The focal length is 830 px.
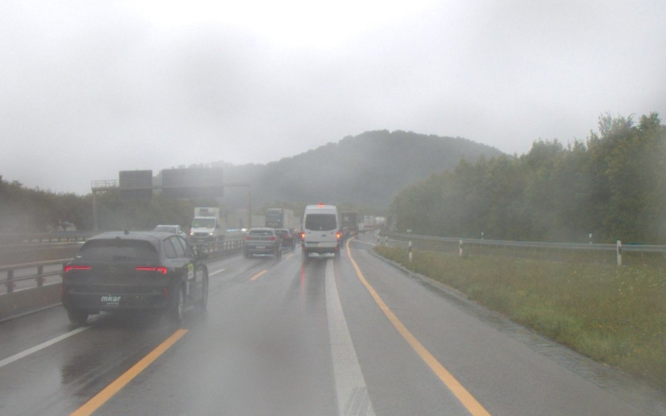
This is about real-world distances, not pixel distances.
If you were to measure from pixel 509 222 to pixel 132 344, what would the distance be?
6100 centimetres

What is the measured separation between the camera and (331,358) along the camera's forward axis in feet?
32.5

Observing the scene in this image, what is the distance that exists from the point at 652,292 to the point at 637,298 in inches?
44.2

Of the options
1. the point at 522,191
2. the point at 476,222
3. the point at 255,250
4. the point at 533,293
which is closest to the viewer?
the point at 533,293

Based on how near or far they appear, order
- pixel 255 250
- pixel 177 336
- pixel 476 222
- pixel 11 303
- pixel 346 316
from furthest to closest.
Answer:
pixel 476 222 > pixel 255 250 > pixel 346 316 > pixel 11 303 > pixel 177 336

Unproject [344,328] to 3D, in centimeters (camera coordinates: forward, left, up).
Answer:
(1293, -19, -179)

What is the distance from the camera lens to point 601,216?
54.7 m

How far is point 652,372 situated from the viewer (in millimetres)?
8858

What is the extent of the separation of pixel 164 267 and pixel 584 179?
49514 mm

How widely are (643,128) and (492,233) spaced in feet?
74.9

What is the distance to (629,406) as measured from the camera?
284 inches

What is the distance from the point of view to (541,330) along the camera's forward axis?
13218 mm

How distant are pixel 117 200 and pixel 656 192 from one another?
40.6m

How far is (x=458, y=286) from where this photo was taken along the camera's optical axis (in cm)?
2276

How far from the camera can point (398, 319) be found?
47.1ft

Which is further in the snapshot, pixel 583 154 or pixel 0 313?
pixel 583 154

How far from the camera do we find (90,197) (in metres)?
12.0

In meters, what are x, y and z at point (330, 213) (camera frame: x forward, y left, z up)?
(42.01, 0.13, -0.25)

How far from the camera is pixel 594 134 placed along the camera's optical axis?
6451 cm

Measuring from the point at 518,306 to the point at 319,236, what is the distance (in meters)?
26.5

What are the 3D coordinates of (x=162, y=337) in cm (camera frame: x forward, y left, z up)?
(1211, 248, -180)

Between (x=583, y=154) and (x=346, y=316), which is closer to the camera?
(x=346, y=316)

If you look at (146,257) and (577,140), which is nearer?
(146,257)
